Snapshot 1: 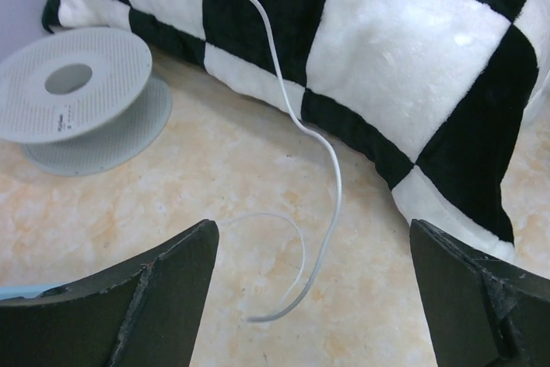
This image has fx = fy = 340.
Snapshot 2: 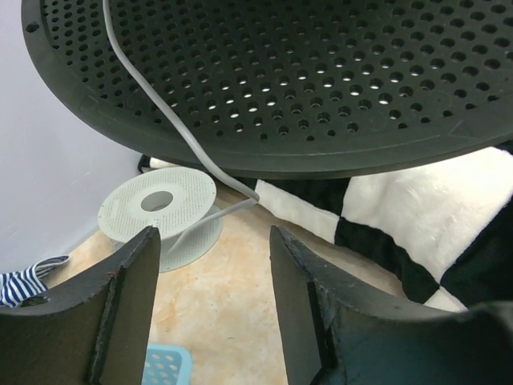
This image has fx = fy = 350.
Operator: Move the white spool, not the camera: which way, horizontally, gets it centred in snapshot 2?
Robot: Right.
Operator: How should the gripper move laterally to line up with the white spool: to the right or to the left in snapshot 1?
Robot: Left.
